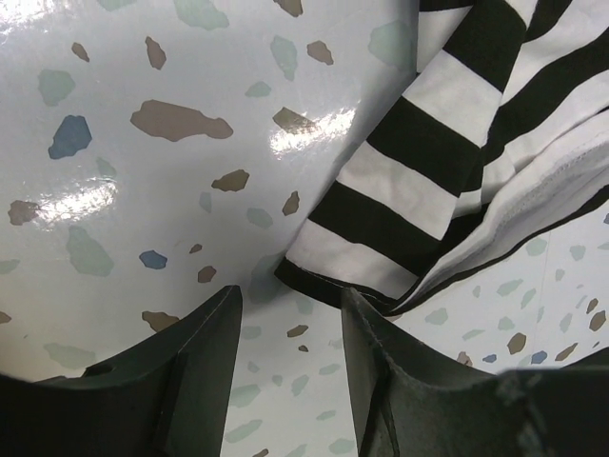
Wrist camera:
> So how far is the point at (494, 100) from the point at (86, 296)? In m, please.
~0.163 meters
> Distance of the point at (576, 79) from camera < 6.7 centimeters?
No.
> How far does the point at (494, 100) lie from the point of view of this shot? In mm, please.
Close to 128 millimeters.
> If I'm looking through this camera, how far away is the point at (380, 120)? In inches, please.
It's about 5.6 inches away.
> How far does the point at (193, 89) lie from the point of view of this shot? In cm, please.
Its depth is about 11.8 centimeters.
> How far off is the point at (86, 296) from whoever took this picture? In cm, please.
It's about 13.6 centimeters away.
